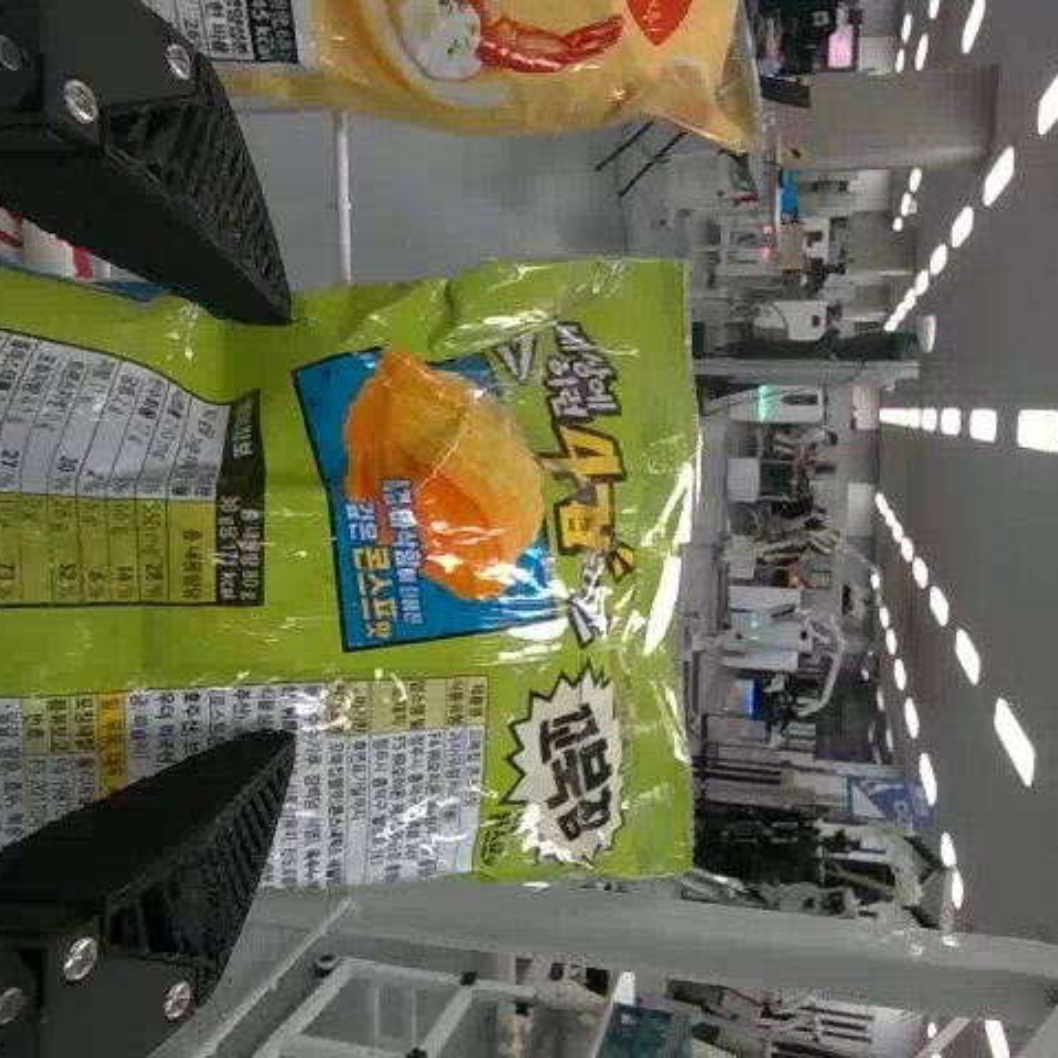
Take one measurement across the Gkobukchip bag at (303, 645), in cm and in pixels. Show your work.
Physical span ~ 13.3 cm
Edges: (301, 885), (306, 296)
Span in pixels = sqrt((306 - 301)**2 + (885 - 296)**2) = 589 px
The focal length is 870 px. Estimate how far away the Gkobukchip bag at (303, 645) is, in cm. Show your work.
Distance = focal length * physical span / span in pixels = 870 * 13.3 / 589 = 19.6 cm
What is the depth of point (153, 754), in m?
0.174
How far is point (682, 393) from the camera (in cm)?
22.6
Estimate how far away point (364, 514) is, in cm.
18.2
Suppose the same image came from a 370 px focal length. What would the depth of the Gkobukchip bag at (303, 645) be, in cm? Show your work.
Distance = focal length * physical span / span in pixels = 370 * 13.3 / 589 = 8.4 cm
